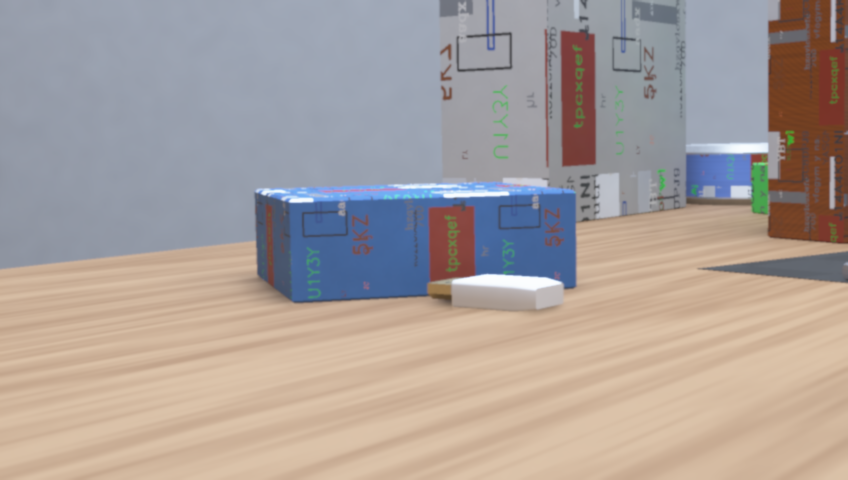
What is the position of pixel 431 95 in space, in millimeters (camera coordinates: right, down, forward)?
(17, -336, 3016)

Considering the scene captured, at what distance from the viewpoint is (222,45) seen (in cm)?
297.5

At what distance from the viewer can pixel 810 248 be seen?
0.48 metres

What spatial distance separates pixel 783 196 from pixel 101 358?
332 millimetres

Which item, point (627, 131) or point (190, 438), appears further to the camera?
point (627, 131)

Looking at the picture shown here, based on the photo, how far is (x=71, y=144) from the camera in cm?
296.9

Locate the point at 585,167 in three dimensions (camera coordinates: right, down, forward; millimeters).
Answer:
(80, -36, 645)

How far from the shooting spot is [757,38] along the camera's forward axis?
305.8 centimetres

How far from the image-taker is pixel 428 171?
9.941ft

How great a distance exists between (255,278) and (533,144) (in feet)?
0.77

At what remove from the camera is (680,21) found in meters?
0.73

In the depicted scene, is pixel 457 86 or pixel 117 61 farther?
pixel 117 61

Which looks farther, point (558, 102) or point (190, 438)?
point (558, 102)

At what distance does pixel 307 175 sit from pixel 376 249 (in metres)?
2.67

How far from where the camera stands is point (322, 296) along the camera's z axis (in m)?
0.35

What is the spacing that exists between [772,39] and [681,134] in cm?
21.1

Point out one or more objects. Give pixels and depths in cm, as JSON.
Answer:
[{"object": "box", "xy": [410, 237], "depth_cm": 36.1}]

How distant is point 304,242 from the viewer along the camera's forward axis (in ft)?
1.16
